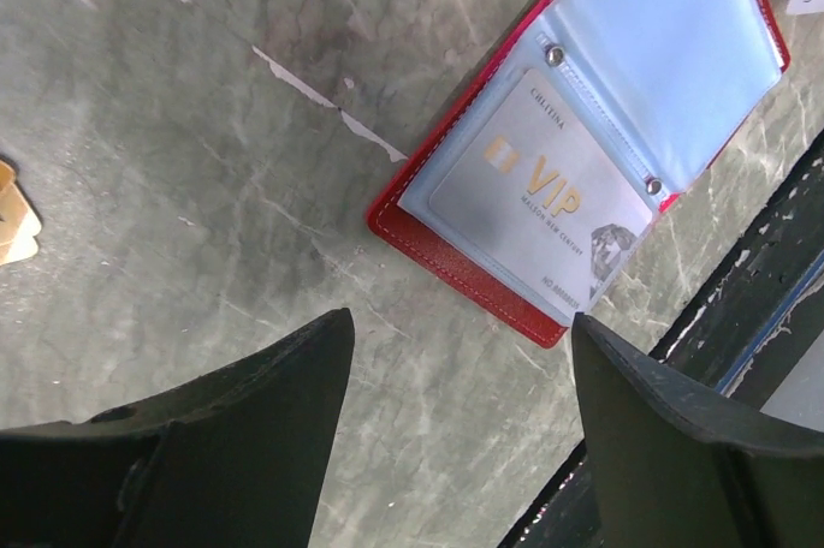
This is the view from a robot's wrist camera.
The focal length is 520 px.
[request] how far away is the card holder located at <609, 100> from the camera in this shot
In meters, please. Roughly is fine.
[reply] 0.18 meters.
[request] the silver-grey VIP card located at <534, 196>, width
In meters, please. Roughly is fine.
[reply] 0.05 meters.
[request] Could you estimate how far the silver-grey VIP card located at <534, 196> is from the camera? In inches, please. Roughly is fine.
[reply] 7 inches.
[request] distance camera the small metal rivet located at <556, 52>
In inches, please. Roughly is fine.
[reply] 6 inches.
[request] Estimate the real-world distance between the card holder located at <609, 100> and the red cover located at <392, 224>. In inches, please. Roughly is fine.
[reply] 3 inches.
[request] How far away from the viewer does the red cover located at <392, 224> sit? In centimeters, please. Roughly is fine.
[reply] 17 centimeters.
